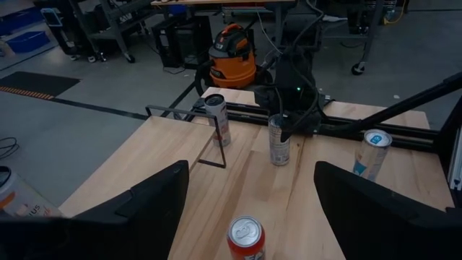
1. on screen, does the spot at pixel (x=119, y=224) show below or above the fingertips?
below
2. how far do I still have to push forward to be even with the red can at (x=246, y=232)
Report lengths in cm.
20.7
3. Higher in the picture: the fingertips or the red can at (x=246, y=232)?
the fingertips
